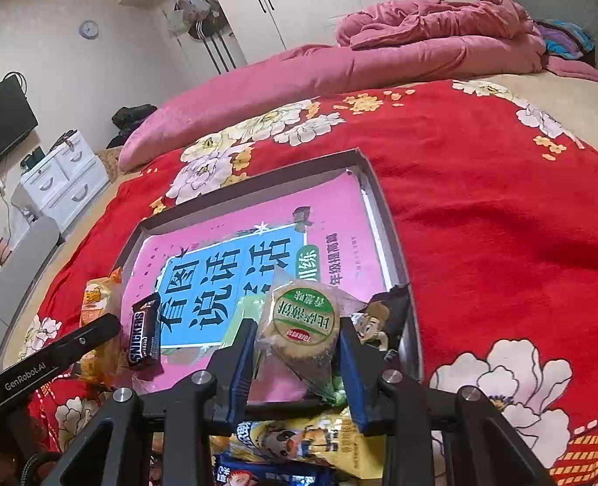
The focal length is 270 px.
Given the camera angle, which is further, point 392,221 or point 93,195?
point 93,195

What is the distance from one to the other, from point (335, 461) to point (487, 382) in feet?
0.282

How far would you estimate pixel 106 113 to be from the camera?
166.0cm

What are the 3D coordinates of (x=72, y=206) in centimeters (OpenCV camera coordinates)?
(-128.2, -22.7, 111.7)

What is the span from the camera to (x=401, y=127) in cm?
29.2

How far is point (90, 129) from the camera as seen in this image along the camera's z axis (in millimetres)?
1522

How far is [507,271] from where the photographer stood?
5.64 inches

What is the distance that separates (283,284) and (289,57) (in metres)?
0.884

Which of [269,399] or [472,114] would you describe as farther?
[472,114]

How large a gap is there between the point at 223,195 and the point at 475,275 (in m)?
0.266

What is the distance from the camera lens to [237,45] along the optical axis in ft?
8.095

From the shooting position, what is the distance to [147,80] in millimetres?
2093

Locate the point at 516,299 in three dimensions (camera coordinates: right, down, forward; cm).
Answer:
(14.1, 3.4, 12.9)

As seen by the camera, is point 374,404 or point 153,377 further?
point 153,377

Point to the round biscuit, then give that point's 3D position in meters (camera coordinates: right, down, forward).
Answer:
(300, 321), at (0.001, 0.031, 0.103)

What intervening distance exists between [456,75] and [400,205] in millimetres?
564

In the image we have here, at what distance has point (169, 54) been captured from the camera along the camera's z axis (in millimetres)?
2370

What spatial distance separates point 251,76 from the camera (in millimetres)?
601
